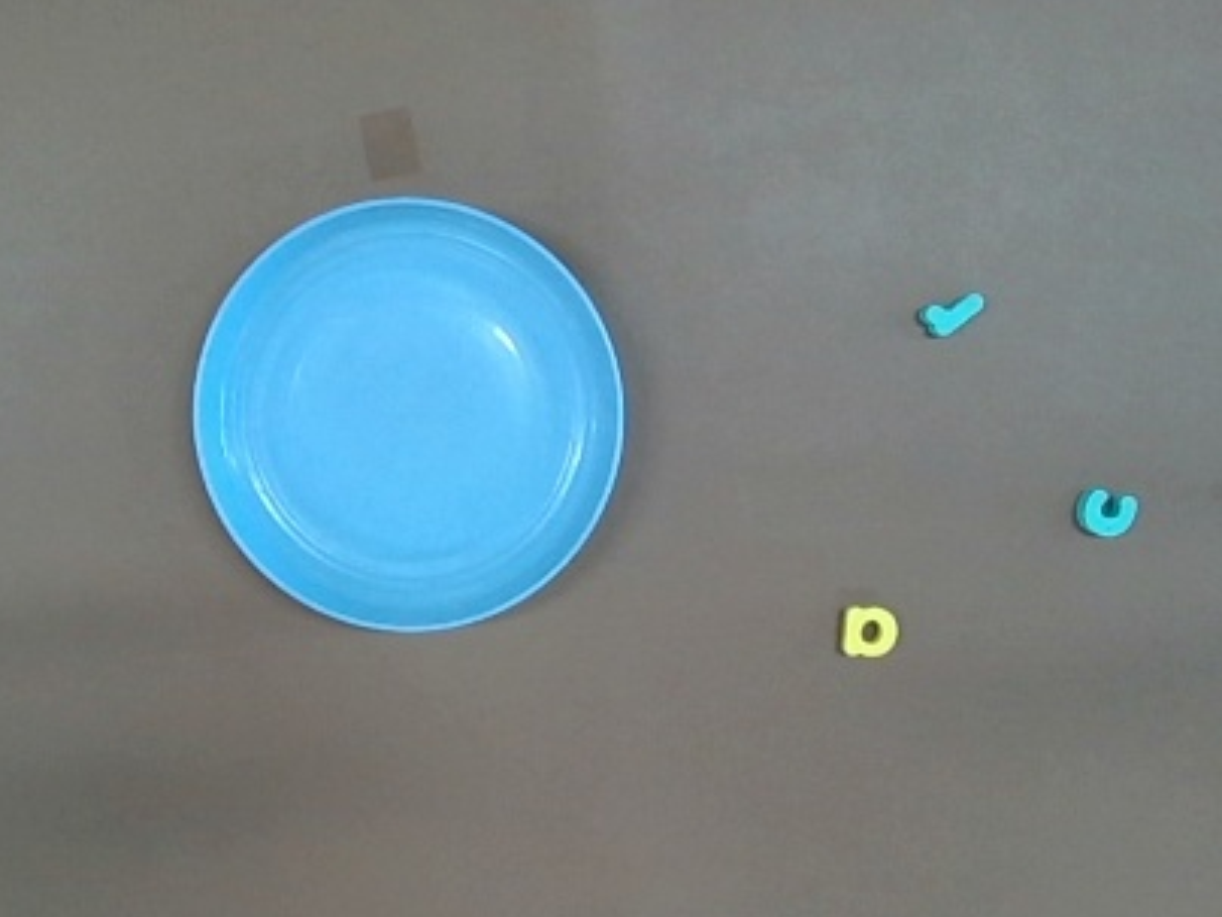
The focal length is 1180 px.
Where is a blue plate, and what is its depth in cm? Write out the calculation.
Position in the image: (406, 416)
Endpoints: (408, 198), (408, 634)
Size in pixels = 634 - 198 = 436 px
Real size ~ 20.0 cm
Distance = focal length * real size / size in pixels = 1180 * 20.0 / 436 = 54.1 cm
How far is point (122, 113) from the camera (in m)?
0.54
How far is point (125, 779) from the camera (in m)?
0.59
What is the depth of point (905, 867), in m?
0.59
